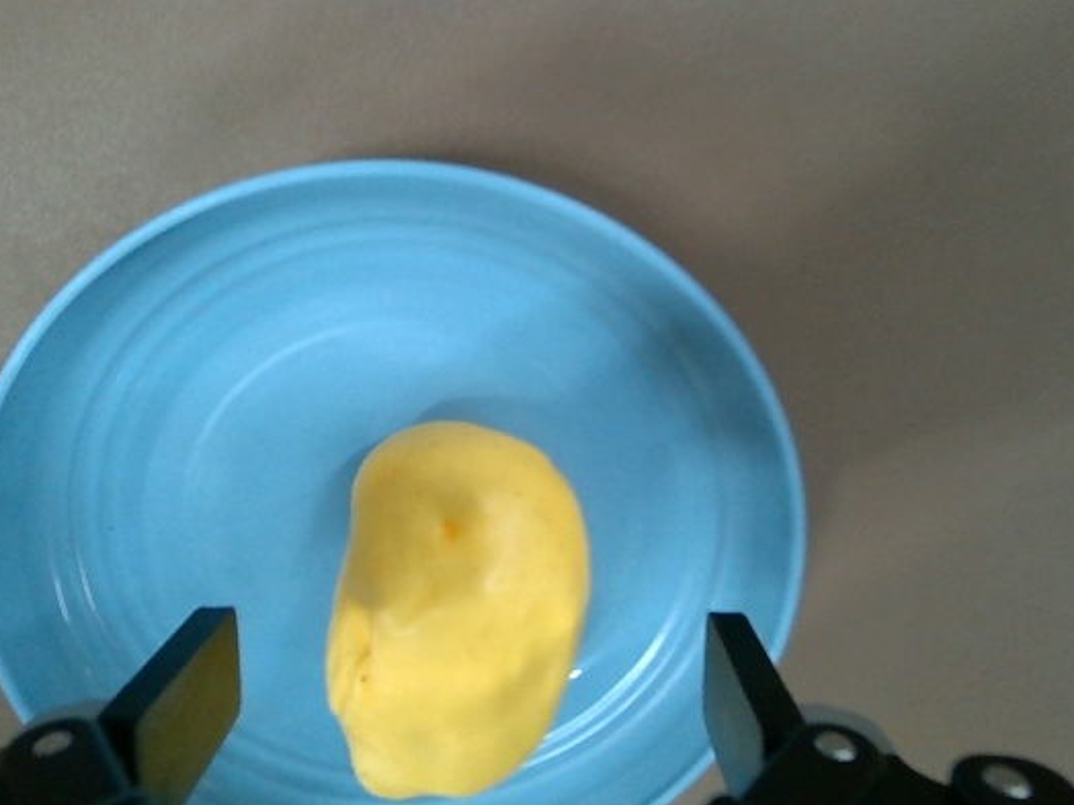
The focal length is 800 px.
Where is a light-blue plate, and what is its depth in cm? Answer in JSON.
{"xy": [183, 418], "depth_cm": 19.7}
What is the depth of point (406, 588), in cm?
16.4
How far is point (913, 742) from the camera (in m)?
0.238
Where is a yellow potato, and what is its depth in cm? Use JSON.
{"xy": [466, 578], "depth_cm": 16.5}
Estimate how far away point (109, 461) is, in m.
0.195
